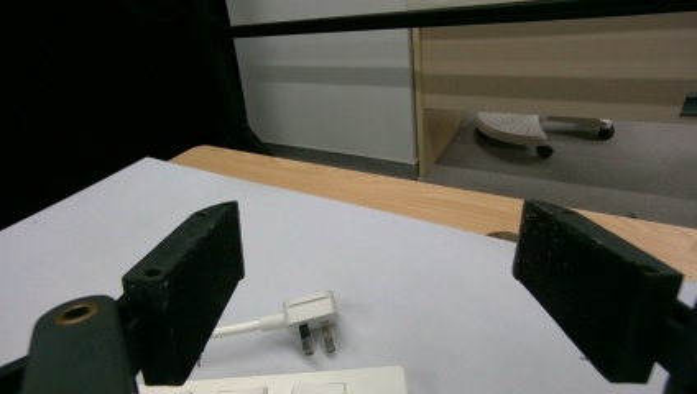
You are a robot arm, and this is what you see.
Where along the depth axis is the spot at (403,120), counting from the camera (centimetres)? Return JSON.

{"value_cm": 153}

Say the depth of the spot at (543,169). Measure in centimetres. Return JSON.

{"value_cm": 157}

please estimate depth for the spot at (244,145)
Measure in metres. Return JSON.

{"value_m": 1.40}

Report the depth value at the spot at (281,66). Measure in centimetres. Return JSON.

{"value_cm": 165}

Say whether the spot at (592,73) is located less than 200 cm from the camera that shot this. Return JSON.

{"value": true}

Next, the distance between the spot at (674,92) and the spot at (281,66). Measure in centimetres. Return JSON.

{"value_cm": 145}

